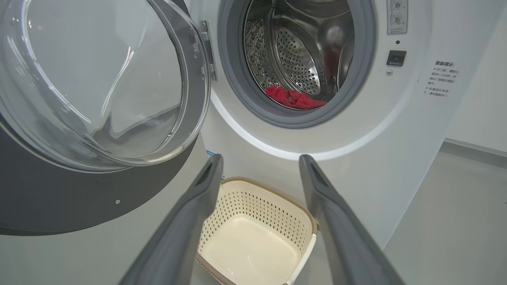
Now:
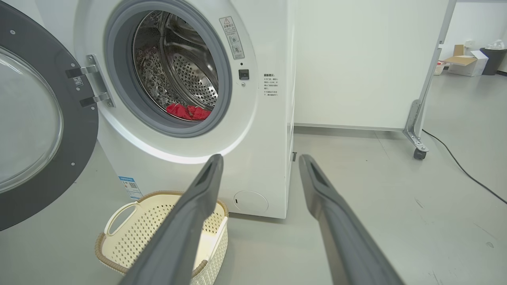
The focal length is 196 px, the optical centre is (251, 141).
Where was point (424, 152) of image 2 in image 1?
out of view
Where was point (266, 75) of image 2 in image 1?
[440, 63]
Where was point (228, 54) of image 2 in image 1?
[380, 27]
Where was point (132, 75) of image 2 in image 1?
[240, 48]
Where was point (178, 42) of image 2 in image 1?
[287, 15]
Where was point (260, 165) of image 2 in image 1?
[375, 183]
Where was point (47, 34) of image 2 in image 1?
out of view
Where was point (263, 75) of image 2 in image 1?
[435, 62]
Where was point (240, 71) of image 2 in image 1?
[391, 52]
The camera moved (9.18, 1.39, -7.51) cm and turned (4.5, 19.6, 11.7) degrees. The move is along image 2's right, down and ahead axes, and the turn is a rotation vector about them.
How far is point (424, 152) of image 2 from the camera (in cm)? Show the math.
In image 1: out of view, so can't triangulate
Estimated depth ≈ 81.1 cm
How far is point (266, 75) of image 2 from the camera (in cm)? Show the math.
In image 1: (440, 63)
Lens distortion: too large to triangulate
Estimated depth ≈ 37.8 cm
